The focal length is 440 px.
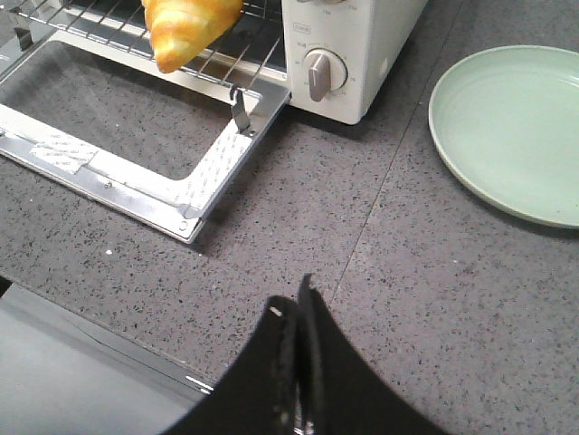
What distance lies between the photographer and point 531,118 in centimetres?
40.4

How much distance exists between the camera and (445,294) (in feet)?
1.064

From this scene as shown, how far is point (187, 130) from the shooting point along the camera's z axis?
0.423 metres

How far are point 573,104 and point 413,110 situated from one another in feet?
0.461

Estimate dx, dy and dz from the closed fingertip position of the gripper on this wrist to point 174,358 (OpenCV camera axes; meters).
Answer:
(-0.081, 0.072, 0.192)

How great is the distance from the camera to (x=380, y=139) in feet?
1.334

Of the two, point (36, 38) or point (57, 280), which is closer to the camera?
point (57, 280)

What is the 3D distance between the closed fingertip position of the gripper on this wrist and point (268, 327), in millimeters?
25

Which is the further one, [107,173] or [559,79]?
[559,79]

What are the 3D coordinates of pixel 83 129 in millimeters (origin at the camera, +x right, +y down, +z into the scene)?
(-194, -74, 428)

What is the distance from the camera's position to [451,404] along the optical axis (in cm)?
28.5

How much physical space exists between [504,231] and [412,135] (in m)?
0.116

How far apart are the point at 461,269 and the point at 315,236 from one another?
0.112m

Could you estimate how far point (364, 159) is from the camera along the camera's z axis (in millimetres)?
395

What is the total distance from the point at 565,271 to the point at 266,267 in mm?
221

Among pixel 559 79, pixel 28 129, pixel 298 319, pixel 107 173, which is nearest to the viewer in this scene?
pixel 298 319

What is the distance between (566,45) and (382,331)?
369 millimetres

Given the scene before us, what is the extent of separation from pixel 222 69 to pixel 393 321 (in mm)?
260

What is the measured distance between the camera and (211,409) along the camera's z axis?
6.7cm

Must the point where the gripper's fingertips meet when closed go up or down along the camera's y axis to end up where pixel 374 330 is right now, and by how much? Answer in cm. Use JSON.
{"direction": "down", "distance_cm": 5.4}

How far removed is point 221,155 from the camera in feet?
1.160

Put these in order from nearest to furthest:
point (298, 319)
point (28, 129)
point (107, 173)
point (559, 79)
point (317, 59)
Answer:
point (298, 319) < point (317, 59) < point (107, 173) < point (28, 129) < point (559, 79)

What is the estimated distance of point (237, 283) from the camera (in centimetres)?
33.7

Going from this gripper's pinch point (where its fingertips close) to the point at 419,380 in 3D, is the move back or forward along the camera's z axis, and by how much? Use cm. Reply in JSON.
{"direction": "forward", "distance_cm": 17.8}

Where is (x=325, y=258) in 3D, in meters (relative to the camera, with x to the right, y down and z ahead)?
(0.030, 0.040, 0.345)

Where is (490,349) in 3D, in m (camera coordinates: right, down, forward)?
(0.137, 0.096, 0.302)

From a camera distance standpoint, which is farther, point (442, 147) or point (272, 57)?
point (272, 57)
